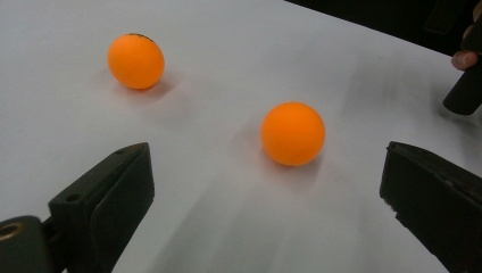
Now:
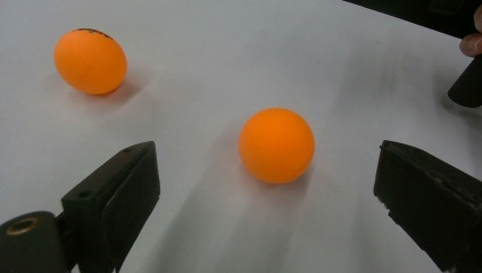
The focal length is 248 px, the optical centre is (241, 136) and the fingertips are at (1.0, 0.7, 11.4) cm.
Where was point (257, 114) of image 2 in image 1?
[278, 106]
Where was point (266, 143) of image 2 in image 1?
[285, 129]
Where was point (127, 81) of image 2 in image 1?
[163, 80]
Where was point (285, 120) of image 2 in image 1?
[302, 111]
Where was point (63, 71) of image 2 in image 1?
[113, 67]
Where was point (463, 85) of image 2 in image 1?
[456, 95]
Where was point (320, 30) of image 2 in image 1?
[328, 45]
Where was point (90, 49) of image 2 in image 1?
[137, 51]
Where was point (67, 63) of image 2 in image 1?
[117, 61]
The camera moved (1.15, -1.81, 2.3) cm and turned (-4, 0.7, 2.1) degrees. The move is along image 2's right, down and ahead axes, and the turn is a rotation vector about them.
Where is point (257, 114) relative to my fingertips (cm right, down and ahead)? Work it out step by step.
Same point in image 1: (278, 106)
Lens distortion: small
Without the rotation = (278, 106) rotated by (4, -0.7, -2.1) degrees = (274, 87)
Parallax in y = 87 - 114 = -27 px
Pixels from centre = 87 - 136 = -49 px
Depth = (focal length · move down - pixels from centre · move ahead) / parallax = (248 · (-1.81) - (-49) · 2.3) / (-27) = (-448.88 - (-112.7)) / (-27) = -336.18 / (-27) = 12.5 cm
Right of the camera = (x - centre x) · depth / focal length = (257 - 241) · 12.5 / 248 = 0.8 cm
Down from the camera = (y - centre y) · depth / focal length = (114 - 136) · 12.5 / 248 = -1.1 cm
From the fingertips = (right, down, depth) - fingertips = (0.8, -1.1, 12.5) - (1.0, 0.7, 11.4) = (-0.2, -1.8, 1.1) cm
Between the fingers? no
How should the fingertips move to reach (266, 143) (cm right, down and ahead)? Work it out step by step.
Same point in image 1: (285, 129)
Lens distortion: small
Without the rotation = (285, 129) rotated by (4, -0.7, -2.1) degrees = (281, 110)
Parallax in y = 110 - 143 = -33 px
Pixels from centre = 110 - 136 = -26 px
Depth = (focal length · move down - pixels from centre · move ahead) / parallax = (248 · (-1.81) - (-26) · 2.3) / (-33) = (-448.88 - (-59.8)) / (-33) = -389.08 / (-33) = 11.8 cm
Right of the camera = (x - centre x) · depth / focal length = (266 - 241) · 11.8 / 248 = 1.2 cm
Down from the camera = (y - centre y) · depth / focal length = (143 - 136) · 11.8 / 248 = 0.3 cm
From the fingertips = (right, down, depth) - fingertips = (1.2, 0.3, 11.8) - (1.0, 0.7, 11.4) = (0.2, -0.4, 0.4) cm
Between the fingers? maybe
